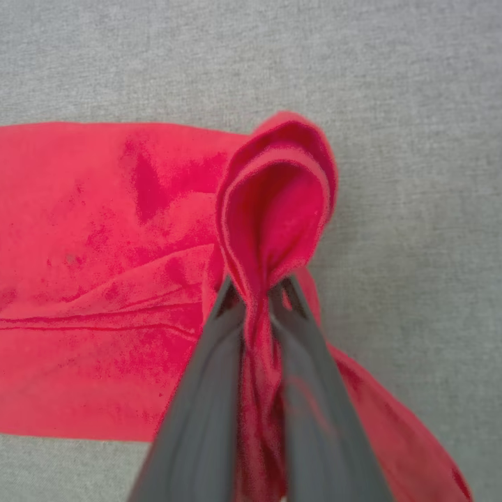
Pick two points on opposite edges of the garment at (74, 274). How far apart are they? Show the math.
Physical span ≈ 15.1 cm
Endpoints: (74, 123), (74, 436)
Span in the image = 436 - 123 = 313 px
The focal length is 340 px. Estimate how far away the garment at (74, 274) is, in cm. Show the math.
Depth = focal length · physical span / span in the image = 340 · 15.1 / 313 = 16.4 cm
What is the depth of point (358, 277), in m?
0.139
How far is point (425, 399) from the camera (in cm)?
13.3
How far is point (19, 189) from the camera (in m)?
0.164
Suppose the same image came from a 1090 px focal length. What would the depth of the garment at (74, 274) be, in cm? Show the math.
Depth = focal length · physical span / span in the image = 1090 · 15.1 / 313 = 52.6 cm
